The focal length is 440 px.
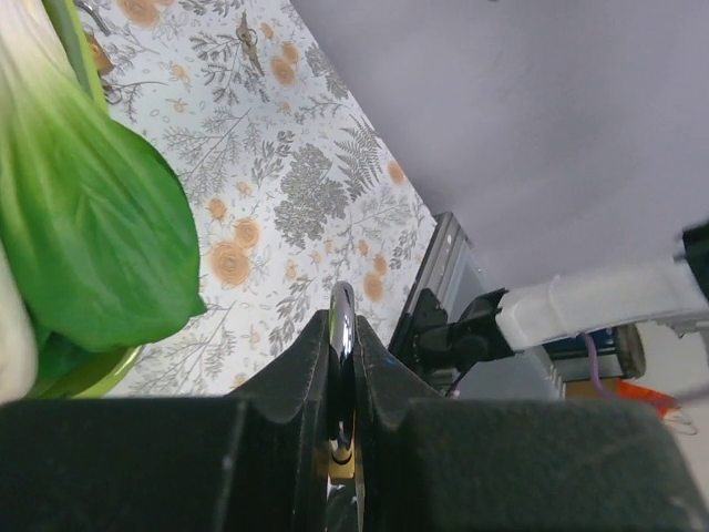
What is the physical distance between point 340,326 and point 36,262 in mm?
174

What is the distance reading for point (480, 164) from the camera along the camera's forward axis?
28.05 inches

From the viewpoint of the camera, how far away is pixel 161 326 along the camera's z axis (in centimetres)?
22.8

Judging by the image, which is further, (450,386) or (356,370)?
(450,386)

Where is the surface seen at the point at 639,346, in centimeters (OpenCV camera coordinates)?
(162.2, 42.0, 237.0)

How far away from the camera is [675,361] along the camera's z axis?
230.5 cm

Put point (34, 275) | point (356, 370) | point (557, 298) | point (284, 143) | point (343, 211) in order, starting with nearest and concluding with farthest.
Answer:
point (356, 370), point (34, 275), point (557, 298), point (284, 143), point (343, 211)

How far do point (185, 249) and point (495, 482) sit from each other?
0.238 m

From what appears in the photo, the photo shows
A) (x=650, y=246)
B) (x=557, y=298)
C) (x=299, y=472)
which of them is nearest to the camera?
(x=299, y=472)

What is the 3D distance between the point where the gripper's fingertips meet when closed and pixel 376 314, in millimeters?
432

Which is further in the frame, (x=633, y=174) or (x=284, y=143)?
(x=633, y=174)

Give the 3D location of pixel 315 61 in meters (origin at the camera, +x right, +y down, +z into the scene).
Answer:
(-0.043, -0.294, 0.610)

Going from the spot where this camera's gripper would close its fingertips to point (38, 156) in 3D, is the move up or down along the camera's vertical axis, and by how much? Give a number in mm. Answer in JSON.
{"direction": "up", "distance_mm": 72}

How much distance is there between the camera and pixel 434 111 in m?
0.675

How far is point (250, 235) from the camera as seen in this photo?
454 millimetres

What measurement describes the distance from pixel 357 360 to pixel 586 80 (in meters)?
0.628

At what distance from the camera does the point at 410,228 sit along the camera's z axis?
693 mm

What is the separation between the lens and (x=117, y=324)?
21.7 centimetres

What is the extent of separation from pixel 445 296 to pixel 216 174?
1.428 feet

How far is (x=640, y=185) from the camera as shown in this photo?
0.638m

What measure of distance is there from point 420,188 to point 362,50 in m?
0.253

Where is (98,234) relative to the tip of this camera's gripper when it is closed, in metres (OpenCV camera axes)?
(-0.121, -0.036, 0.063)

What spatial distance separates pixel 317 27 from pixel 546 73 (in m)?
0.336

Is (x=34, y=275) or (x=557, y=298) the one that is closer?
(x=34, y=275)

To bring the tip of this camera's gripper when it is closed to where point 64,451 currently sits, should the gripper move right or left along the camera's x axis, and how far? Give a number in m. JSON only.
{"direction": "left", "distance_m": 0.019}

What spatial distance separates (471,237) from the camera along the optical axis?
2.702 ft

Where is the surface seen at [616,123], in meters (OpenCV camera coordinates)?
(0.375, -0.203, 0.594)
